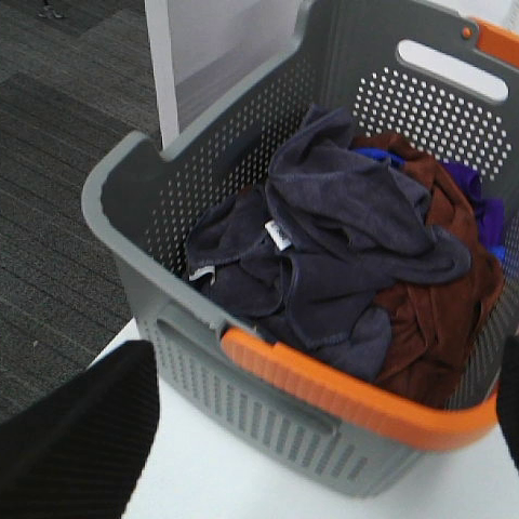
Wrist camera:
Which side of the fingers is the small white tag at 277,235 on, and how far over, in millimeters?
Left by 37 mm.
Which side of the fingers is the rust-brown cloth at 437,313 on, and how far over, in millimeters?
Right by 90 mm.
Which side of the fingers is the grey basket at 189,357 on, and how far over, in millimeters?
Left by 82 mm.
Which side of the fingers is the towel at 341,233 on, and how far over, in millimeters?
Right by 15 mm.
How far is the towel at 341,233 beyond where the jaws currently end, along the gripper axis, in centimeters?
30.7 cm.
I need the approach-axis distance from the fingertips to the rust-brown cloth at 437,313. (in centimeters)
26.9 cm.
